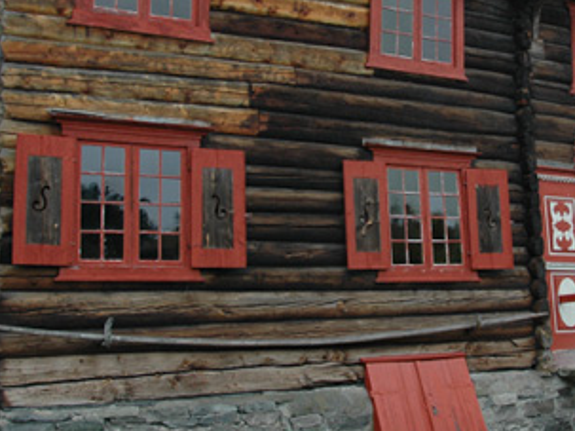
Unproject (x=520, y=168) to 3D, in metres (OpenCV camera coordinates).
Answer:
(3.18, -0.64, 11.34)

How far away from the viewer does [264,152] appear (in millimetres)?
9598

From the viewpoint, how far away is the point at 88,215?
28.8 feet

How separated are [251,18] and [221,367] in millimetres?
3899

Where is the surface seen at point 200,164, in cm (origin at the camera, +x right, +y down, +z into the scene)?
(-91, -55, 917)

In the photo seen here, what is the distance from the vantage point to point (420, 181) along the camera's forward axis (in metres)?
10.6

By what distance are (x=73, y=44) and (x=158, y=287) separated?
2629 millimetres

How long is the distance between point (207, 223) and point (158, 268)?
2.27 feet

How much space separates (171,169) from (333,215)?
6.42 ft

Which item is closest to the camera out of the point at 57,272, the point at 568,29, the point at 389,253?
the point at 57,272

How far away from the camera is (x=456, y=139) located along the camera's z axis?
10.9 meters

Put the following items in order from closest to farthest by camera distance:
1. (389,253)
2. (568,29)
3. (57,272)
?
(57,272) < (389,253) < (568,29)

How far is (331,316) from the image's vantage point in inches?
384

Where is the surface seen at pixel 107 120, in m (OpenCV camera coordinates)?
(-1.80, -0.96, 8.81)

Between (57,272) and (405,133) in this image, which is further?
(405,133)

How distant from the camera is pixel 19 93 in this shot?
341 inches

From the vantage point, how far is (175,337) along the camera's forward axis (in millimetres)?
8912

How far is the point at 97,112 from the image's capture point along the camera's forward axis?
882 cm

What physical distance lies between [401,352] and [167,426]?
115 inches

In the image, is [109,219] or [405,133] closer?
[109,219]

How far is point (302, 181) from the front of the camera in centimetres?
978

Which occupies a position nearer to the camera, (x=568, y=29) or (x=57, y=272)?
(x=57, y=272)

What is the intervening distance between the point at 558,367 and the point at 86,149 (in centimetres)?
665
